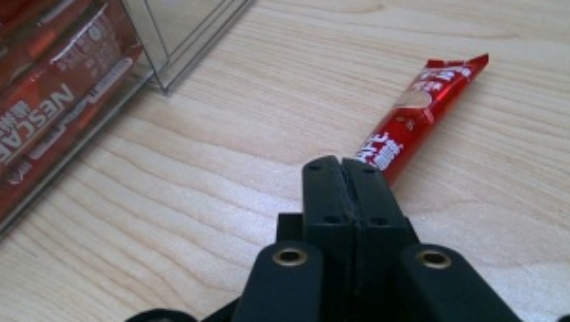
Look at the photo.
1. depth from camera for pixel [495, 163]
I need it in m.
0.147 m.
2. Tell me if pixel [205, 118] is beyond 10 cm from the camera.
Yes.
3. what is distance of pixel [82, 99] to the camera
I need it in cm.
15.9 cm.
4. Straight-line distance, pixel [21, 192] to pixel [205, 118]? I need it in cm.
7.2 cm.
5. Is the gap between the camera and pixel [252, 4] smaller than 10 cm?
No.
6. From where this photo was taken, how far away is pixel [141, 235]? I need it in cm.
14.6 cm.
